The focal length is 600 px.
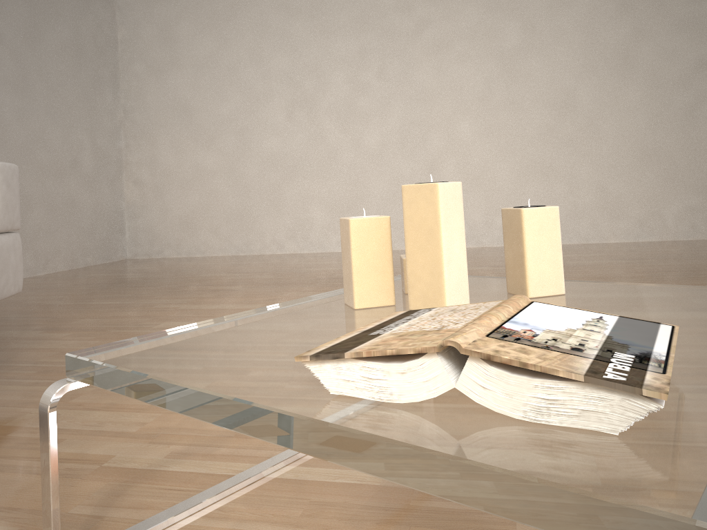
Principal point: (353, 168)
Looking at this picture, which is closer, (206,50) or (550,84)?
(550,84)

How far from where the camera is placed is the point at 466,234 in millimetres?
4402

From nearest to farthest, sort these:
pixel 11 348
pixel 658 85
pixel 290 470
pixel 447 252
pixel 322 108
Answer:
1. pixel 447 252
2. pixel 290 470
3. pixel 11 348
4. pixel 658 85
5. pixel 322 108

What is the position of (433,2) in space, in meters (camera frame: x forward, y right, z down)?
(4.52, 0.60, -1.24)

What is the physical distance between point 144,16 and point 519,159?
131 inches

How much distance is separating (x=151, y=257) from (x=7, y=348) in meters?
3.20

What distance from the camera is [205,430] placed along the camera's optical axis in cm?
113

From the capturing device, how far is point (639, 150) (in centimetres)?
412

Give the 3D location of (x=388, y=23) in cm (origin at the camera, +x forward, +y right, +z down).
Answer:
(460, 27, -110)

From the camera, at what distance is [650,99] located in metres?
4.11

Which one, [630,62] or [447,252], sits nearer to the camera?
[447,252]

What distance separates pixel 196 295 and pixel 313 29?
2592 millimetres

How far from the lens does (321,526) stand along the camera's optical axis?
0.77m

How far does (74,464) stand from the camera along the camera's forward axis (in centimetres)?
101

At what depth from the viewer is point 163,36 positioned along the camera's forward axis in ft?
16.8

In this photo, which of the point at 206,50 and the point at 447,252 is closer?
the point at 447,252

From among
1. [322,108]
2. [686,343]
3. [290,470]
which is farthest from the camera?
[322,108]

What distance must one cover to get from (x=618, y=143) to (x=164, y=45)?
12.0ft

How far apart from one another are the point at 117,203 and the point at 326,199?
1808 mm

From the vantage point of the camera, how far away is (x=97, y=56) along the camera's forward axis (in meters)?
4.94

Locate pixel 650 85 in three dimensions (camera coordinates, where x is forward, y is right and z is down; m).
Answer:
(4.11, 2.02, -0.56)

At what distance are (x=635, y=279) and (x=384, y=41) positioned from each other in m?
2.68

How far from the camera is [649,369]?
0.43 metres
